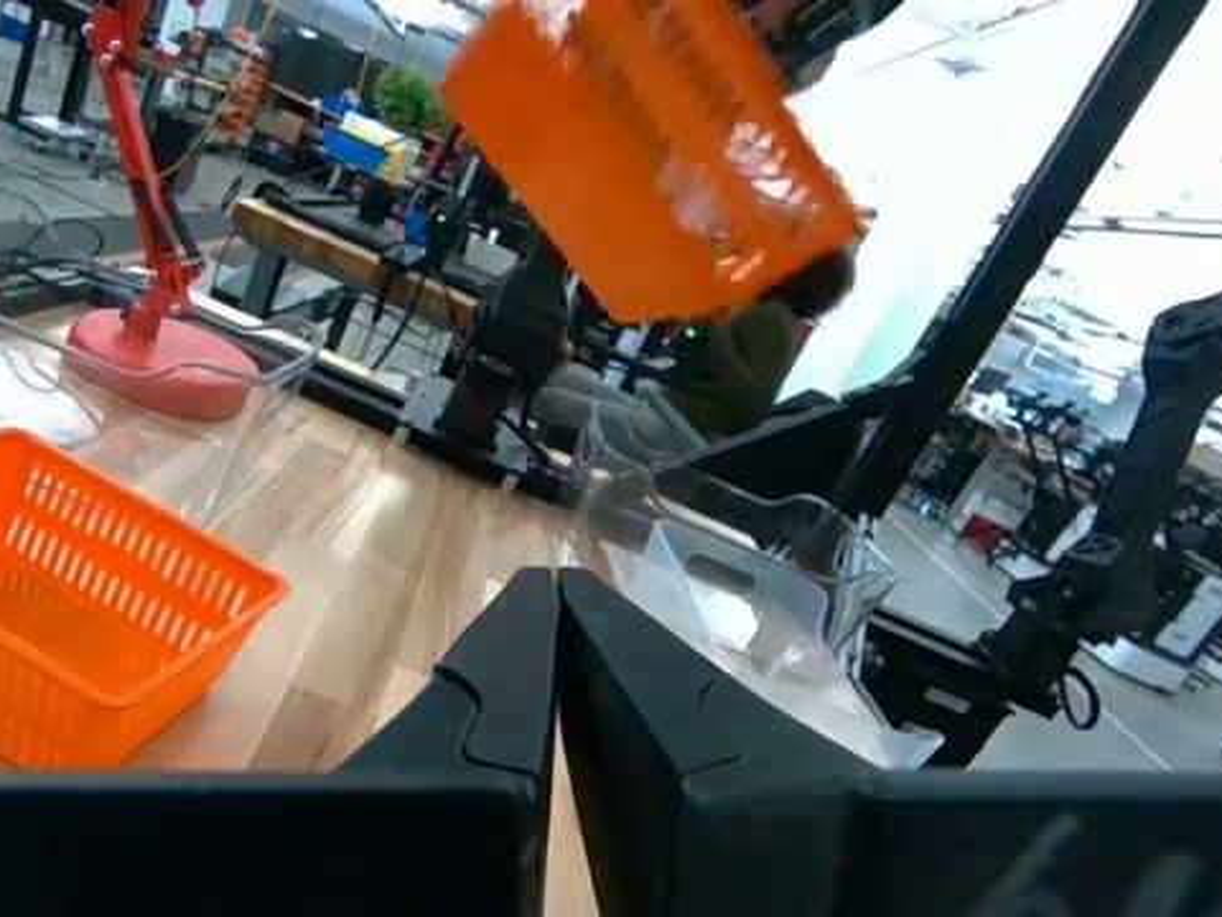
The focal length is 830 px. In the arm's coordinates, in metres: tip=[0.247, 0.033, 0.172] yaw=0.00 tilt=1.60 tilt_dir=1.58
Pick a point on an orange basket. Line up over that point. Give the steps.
Orange basket: at (24, 594)
Spot straight below the gripper: below the image
Error right in the image ≈ -0.161 m
Error up in the image ≈ 0.247 m
Image right, in the arm's axes = (cos(yaw), sin(yaw)) = (cos(0.00), sin(0.00)) = (1.000, 0.000)
Image up, in the arm's axes = (-sin(yaw), cos(yaw)) = (0.000, 1.000)
Move = error right × image right + error up × image up = -0.161 × (1.000, 0.000) + 0.247 × (0.000, 1.000) = (-0.161, 0.247) m
Target = tip + move = (0.247, 0.033) + (-0.161, 0.247) = (0.086, 0.280) m
Distance to move = √((-0.161)² + 0.247²) = 0.295 m
Already lined up (within 0.02 m)? 0.295 ≥ 0.02, so no
